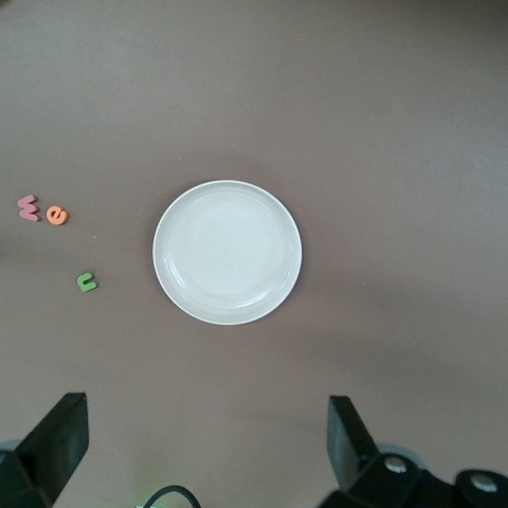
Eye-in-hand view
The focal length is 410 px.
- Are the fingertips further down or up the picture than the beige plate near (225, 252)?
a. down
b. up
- a
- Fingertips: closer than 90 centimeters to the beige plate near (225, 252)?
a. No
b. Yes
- b
